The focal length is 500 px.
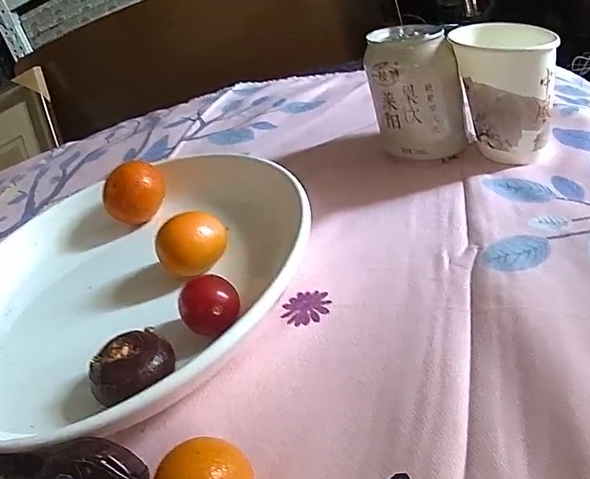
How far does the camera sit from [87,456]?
153 mm

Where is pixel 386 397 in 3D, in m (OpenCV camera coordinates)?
(0.037, 0.061, 0.187)

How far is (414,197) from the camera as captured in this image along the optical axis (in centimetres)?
30.3

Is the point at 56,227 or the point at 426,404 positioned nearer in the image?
the point at 426,404

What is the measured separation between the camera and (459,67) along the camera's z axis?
0.986 ft

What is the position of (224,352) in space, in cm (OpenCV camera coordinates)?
(-2.7, 4.3, 18.2)

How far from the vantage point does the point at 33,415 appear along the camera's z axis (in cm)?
21.1

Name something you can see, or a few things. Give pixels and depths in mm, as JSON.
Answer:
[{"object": "paper cup", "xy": [510, 88], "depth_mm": 277}, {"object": "white drink can", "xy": [412, 93], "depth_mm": 312}]

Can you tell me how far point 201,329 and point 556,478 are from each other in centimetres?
16.0

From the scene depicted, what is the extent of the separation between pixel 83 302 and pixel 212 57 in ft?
3.11

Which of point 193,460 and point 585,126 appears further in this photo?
point 585,126

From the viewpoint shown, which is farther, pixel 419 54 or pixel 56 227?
pixel 56 227

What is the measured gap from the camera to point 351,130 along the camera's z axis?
1.341ft

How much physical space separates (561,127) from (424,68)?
0.12 metres

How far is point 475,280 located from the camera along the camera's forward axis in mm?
228

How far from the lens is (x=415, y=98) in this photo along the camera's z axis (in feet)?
1.03

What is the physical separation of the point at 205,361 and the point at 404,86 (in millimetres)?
225

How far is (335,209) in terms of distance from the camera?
31.4 cm
